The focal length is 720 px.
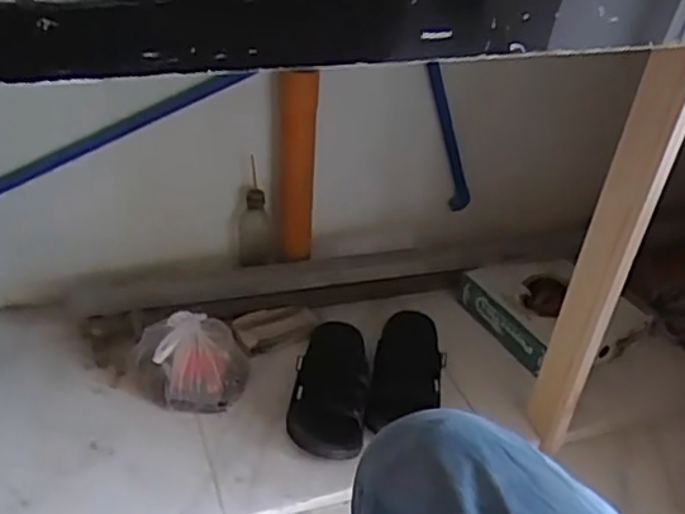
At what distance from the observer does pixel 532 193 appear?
126.2 cm

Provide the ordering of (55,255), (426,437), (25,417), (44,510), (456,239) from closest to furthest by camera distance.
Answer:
(426,437) < (44,510) < (25,417) < (55,255) < (456,239)

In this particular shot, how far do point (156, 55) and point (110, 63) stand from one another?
0.088 feet

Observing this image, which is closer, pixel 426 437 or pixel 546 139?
pixel 426 437

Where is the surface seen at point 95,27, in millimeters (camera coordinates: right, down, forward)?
(-141, -131, 406)

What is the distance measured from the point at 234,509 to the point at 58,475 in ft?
0.761

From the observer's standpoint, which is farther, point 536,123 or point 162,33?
point 536,123

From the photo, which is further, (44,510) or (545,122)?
(545,122)

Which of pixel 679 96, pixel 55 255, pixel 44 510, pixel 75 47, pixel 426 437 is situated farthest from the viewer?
pixel 55 255

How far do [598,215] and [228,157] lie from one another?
534 mm

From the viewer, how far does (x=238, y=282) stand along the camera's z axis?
111.1 centimetres

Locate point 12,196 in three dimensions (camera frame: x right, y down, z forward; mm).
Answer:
(-451, -82, 972)

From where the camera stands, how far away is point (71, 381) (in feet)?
3.361

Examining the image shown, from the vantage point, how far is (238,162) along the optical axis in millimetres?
1082

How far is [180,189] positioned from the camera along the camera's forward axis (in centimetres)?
109.0

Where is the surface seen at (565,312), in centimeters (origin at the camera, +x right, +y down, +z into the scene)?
(28.5, 7.0, 92.1)

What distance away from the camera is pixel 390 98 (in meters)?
0.962

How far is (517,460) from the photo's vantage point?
489mm

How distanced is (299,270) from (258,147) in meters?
0.204

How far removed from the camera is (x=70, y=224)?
105.9 centimetres

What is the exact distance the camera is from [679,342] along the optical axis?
116.4 cm

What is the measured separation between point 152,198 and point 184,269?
124 mm

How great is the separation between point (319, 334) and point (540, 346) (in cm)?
33.0
